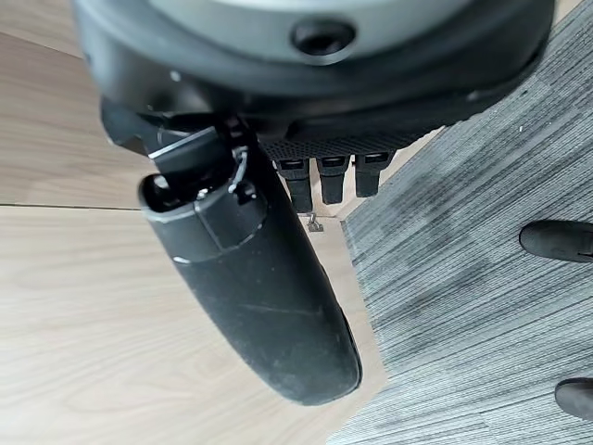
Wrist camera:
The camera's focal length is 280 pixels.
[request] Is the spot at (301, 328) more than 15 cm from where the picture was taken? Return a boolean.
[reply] False
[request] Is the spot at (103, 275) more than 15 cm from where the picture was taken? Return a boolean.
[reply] True
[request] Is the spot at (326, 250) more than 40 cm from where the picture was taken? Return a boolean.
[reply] True
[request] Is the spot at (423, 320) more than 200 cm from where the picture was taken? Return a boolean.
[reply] False
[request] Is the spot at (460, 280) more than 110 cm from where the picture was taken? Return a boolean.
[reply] False
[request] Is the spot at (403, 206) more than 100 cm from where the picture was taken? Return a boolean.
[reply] False
